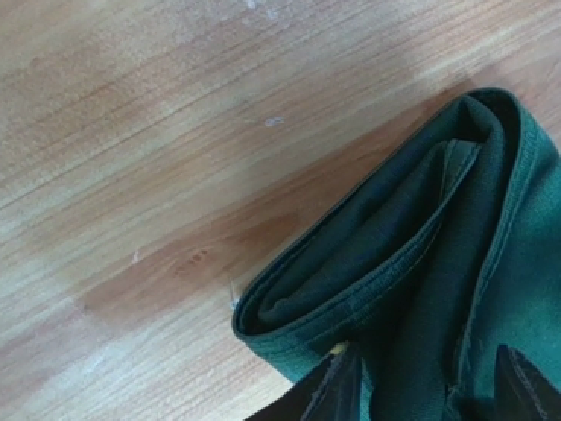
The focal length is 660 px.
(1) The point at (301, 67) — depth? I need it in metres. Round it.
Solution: 0.15
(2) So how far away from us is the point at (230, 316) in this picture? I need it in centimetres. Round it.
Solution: 16
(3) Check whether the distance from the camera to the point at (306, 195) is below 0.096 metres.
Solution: Nope
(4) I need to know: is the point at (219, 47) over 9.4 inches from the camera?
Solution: Nope
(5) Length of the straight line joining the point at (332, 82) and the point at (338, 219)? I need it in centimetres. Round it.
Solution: 3
